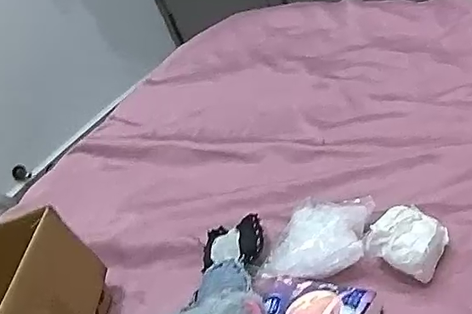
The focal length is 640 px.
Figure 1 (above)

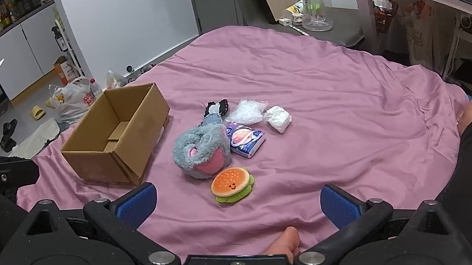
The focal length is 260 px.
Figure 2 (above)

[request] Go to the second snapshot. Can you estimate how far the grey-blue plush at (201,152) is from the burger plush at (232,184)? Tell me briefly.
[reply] Looks like 6.7 cm.
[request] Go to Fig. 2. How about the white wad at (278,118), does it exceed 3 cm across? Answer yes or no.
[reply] yes
